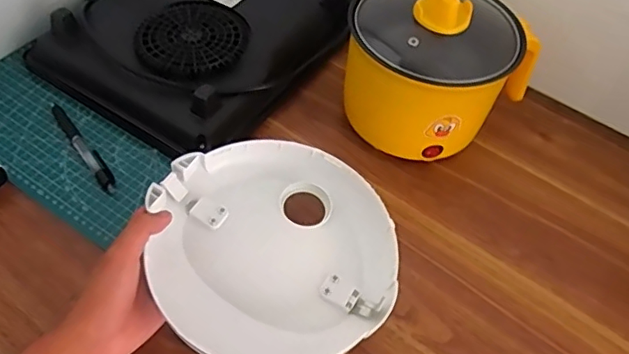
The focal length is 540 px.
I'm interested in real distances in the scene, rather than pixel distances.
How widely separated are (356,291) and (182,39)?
33.7cm

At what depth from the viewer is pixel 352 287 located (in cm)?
44.9

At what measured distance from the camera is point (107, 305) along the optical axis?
0.39 meters

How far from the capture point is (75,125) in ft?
1.85

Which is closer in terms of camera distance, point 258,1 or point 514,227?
point 514,227

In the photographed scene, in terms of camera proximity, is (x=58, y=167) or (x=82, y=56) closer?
(x=58, y=167)

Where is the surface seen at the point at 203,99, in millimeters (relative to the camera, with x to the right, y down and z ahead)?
(-111, -76, 530)

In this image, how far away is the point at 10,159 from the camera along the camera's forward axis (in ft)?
1.77

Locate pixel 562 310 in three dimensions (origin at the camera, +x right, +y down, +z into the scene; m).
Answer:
(0.224, 0.121, 0.491)

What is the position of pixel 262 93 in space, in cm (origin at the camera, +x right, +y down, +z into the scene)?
(-5.7, -9.1, 58.0)

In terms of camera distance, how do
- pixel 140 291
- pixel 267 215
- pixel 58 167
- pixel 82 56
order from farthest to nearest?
pixel 82 56 → pixel 58 167 → pixel 267 215 → pixel 140 291

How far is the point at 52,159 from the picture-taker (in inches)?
21.40

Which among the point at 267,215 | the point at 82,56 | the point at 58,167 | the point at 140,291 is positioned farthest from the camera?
the point at 82,56

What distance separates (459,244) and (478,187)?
0.08 meters

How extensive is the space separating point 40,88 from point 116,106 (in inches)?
3.66

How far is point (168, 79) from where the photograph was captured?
1.861 ft

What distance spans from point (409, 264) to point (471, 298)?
0.204ft

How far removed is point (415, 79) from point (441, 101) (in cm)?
3.4

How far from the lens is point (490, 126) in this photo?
632 mm

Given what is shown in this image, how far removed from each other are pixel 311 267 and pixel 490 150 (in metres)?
0.28

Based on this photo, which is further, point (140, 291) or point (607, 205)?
point (607, 205)

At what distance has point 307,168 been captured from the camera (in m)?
0.50

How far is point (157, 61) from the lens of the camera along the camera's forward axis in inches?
22.55
